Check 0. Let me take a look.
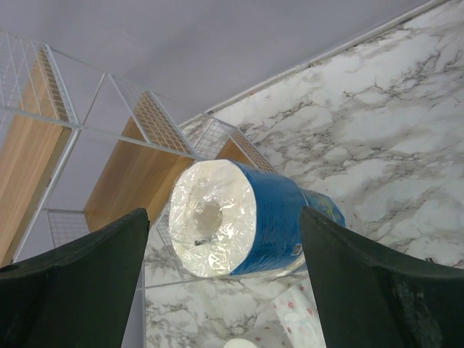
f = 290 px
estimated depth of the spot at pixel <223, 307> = 0.634 m
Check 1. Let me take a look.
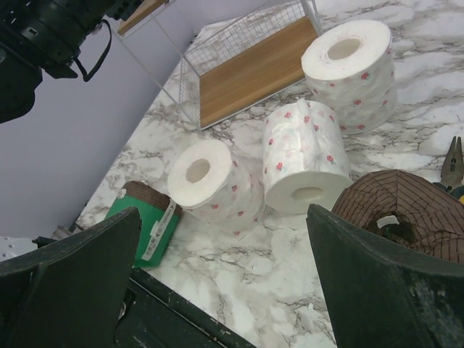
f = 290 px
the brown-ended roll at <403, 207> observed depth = 0.228 m
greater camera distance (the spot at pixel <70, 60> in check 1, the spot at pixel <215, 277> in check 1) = the spot at pixel <215, 277> in check 1
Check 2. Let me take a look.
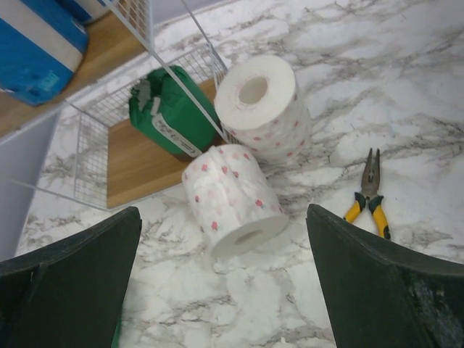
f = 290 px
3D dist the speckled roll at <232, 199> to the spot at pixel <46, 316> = 0.267 m
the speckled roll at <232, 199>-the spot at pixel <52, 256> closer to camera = the spot at pixel <52, 256>
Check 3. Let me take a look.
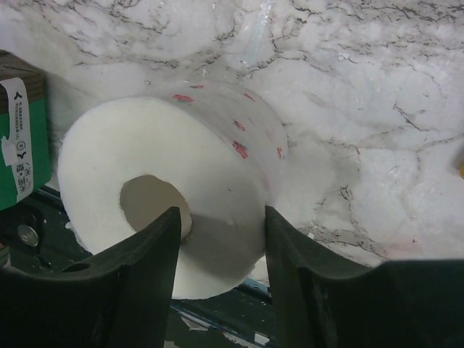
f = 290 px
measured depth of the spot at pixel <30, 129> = 0.240 m
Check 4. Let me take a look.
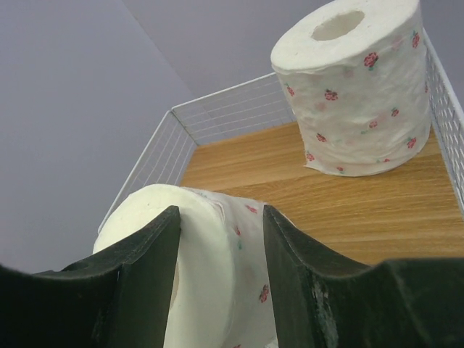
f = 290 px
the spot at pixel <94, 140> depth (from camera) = 0.587 m
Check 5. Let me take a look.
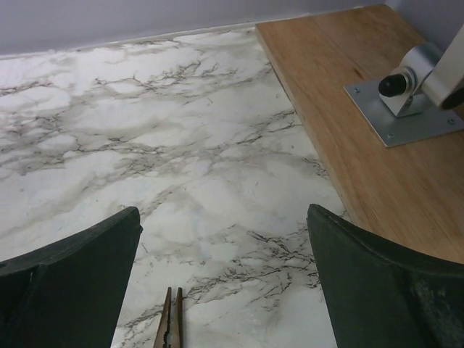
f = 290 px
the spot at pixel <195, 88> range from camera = 0.378 m
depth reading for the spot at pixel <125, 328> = 0.224 m
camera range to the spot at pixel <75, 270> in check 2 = 0.087 m
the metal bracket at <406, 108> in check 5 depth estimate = 0.311 m
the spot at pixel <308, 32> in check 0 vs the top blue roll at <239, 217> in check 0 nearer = the top blue roll at <239, 217> in check 0
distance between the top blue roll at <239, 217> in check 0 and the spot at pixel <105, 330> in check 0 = 0.145 m
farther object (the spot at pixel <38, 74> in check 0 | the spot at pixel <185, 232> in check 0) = the spot at pixel <38, 74> in check 0
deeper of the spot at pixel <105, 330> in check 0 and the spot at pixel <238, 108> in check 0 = the spot at pixel <238, 108> in check 0
